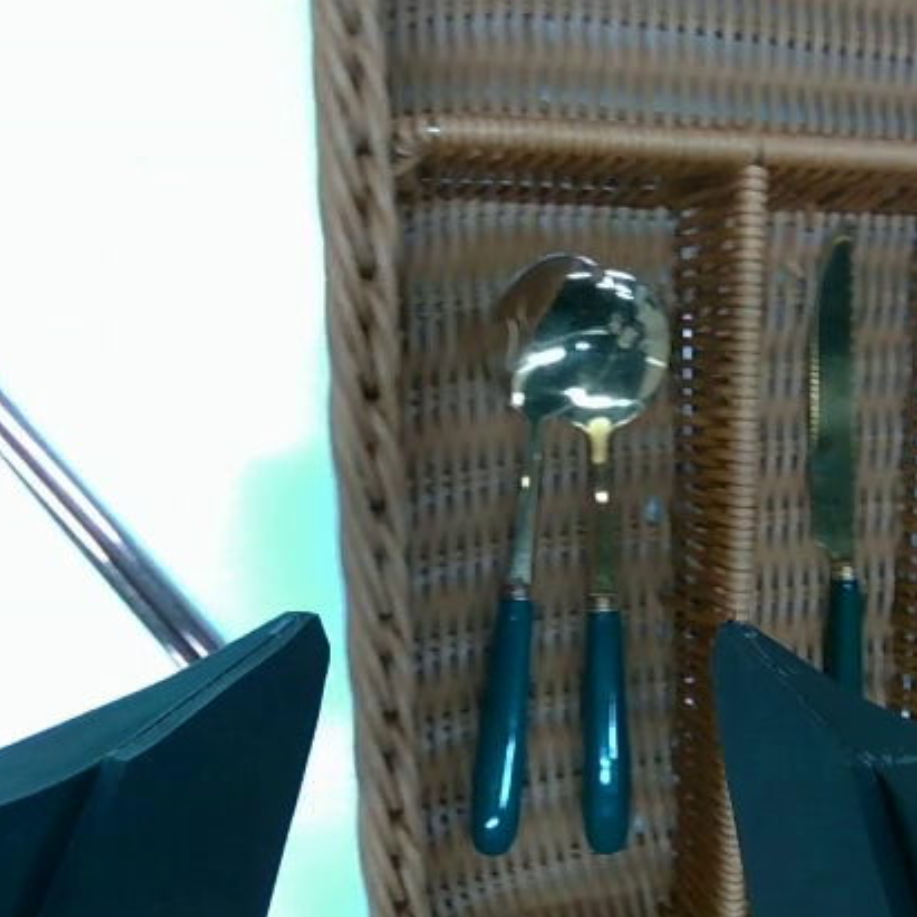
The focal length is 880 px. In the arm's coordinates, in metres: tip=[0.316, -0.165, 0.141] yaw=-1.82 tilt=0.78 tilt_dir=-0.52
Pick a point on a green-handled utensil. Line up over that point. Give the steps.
Green-handled utensil: pixel (831, 342)
Where the gripper would land: (424, 540)
Error right in the picture ≈ 0.132 m
Error up in the picture ≈ 0.062 m
Picture right, in the arm's axes = (cos(yaw), sin(yaw)) = (cos(-1.82), sin(-1.82)) = (-0.247, -0.969)
Picture up, in the arm's axes = (-sin(yaw), cos(yaw)) = (0.969, -0.247)
Move = error right × picture right + error up × picture up = 0.132 × (-0.247, -0.969) + 0.062 × (0.969, -0.247) = (0.027, -0.143) m
Target = tip + move = (0.316, -0.165) + (0.027, -0.143) = (0.343, -0.308) m
Distance to move = √(0.027² + (-0.143)²) = 0.146 m
Lined up already (within 0.02 m)? 0.146 ≥ 0.02, so no
